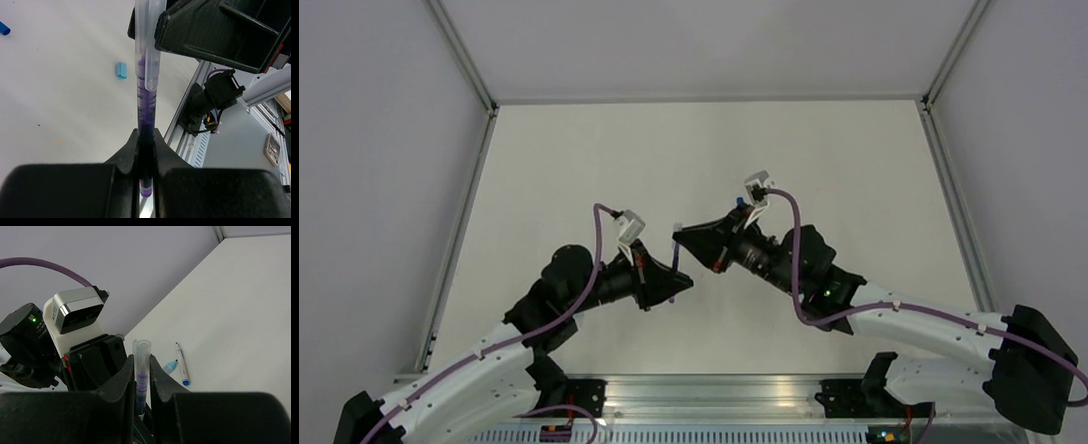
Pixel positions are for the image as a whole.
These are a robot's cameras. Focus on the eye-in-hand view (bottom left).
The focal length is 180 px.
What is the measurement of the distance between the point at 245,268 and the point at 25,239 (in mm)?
667

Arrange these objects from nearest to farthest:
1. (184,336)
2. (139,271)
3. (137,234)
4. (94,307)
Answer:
(94,307) → (184,336) → (137,234) → (139,271)

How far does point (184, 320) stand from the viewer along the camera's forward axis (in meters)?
0.567

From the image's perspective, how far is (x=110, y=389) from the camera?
8.1 centimetres

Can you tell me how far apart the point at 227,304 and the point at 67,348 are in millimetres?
457

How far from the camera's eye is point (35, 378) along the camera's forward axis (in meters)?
0.262

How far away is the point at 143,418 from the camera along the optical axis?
0.596 ft

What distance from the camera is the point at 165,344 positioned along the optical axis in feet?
1.806

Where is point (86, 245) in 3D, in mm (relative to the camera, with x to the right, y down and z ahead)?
(-192, -299, 583)

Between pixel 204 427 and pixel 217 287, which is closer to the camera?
pixel 204 427

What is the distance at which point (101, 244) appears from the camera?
23.66 inches

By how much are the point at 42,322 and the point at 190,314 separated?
0.444 meters

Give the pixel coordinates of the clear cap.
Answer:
(143, 348)

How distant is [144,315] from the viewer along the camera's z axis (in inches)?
30.93

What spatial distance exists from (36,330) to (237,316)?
444 millimetres

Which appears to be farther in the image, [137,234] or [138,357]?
[137,234]

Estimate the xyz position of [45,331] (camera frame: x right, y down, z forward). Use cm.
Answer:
(-12.5, -0.5, 22.2)

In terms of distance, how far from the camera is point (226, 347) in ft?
1.380
